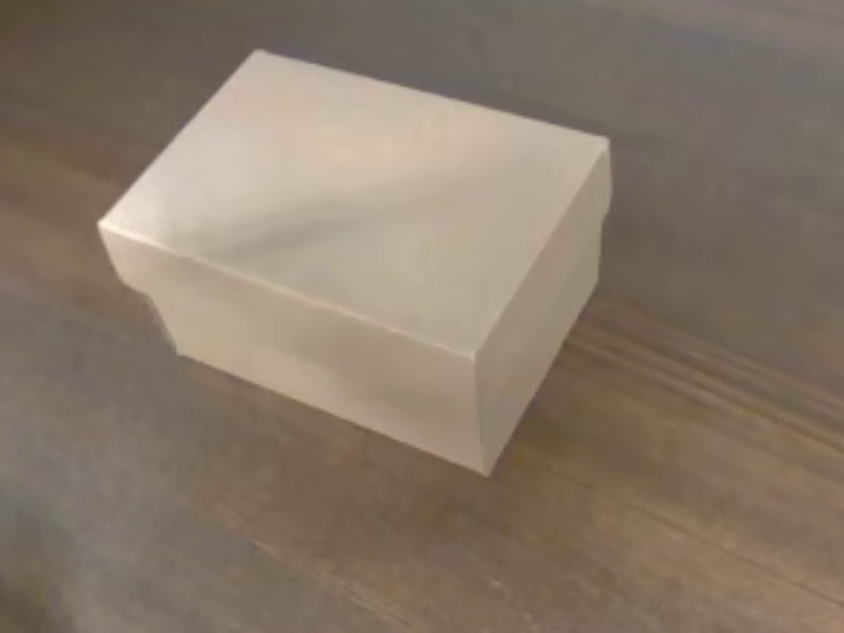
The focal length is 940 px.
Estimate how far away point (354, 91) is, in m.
0.459
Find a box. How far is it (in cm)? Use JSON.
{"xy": [354, 235], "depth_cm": 40.8}
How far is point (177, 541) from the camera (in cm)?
46.0
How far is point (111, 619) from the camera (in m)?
0.442
